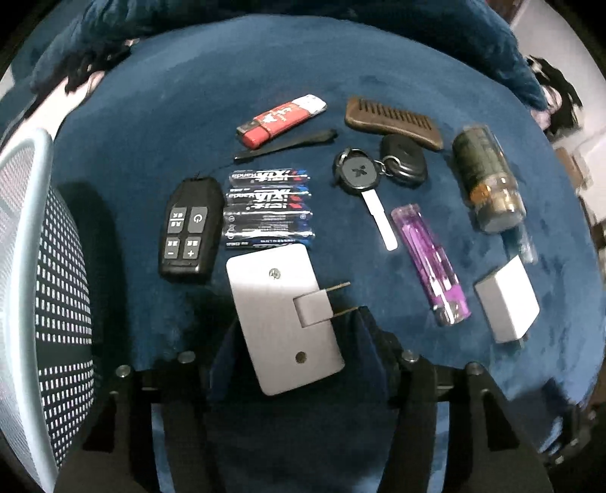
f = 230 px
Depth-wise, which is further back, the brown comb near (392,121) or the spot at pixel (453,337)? brown comb near (392,121)
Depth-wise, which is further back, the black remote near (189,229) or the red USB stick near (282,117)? red USB stick
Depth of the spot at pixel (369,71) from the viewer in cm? 18.3
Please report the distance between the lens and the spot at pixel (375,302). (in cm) 10.4
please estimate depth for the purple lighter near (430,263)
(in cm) 11.2
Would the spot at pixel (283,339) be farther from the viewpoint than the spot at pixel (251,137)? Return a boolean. false
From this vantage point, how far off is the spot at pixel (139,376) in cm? 6.2
